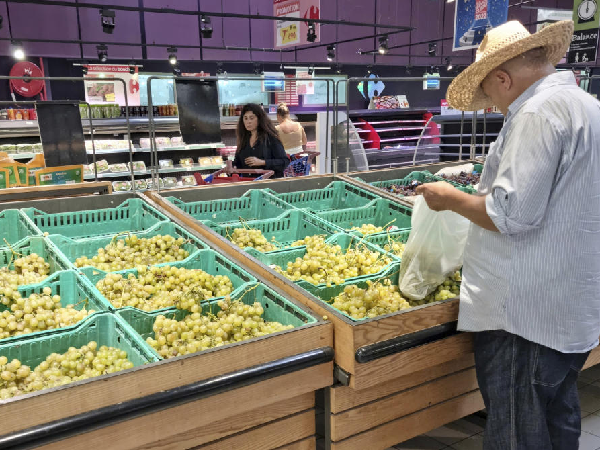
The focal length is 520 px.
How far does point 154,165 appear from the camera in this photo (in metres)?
3.50

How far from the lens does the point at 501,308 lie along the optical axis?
1880 mm

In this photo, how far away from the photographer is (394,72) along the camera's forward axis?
60.7 ft

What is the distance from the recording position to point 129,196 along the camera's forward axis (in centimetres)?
355

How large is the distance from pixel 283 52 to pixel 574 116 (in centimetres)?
1520

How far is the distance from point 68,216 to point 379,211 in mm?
2069

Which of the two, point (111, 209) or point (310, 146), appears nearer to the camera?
point (111, 209)

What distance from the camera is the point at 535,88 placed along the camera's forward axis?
176 centimetres

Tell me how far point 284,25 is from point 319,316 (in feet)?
36.1

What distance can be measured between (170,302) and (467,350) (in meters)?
1.30

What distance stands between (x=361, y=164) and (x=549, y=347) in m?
6.67

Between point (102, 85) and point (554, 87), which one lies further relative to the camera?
point (102, 85)

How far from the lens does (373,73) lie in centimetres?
1797

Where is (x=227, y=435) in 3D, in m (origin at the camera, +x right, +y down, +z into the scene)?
(-0.26, 0.76, 1.88)

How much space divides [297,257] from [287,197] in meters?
1.08

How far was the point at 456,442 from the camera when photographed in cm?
293

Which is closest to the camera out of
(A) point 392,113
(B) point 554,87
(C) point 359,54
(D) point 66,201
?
(B) point 554,87

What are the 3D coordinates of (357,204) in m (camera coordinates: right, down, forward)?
(0.44, -0.15, 3.93)

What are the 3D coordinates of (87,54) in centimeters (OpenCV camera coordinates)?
(-537, -431, 1310)

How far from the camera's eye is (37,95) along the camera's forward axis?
40.6 ft

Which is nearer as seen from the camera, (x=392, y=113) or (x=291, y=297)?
(x=291, y=297)

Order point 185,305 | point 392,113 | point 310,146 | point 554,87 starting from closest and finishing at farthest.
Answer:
point 554,87, point 185,305, point 310,146, point 392,113

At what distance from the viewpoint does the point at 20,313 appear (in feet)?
6.84
